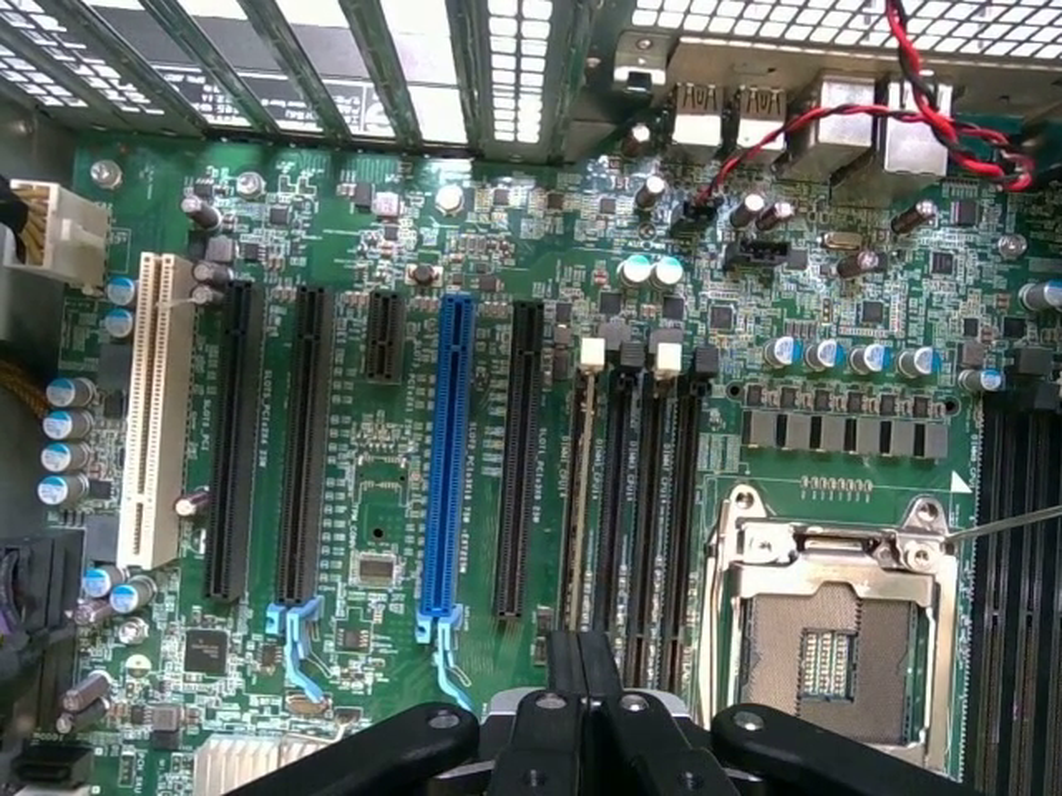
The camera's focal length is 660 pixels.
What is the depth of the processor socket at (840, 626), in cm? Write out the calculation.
Physical size ≈ 7.8 cm
Edges: (702, 618), (954, 634)
Apparent size = √((954 - 702)² + (634 - 618)²) = 253 px
Depth = focal length · physical size / apparent size = 660 · 7.8 / 253 = 20.3 cm
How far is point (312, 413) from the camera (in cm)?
18.5
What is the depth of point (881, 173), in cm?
17.2
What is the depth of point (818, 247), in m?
0.20
